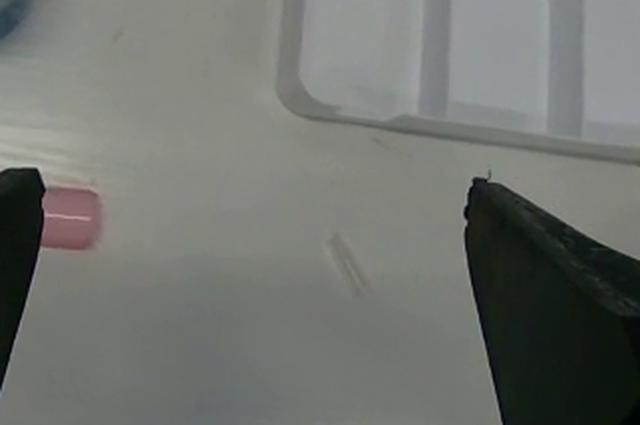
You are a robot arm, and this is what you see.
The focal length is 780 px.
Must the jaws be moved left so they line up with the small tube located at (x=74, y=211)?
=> Yes.
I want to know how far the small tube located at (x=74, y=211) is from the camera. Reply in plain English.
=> The small tube located at (x=74, y=211) lies at roughly 13.8 inches from the camera.
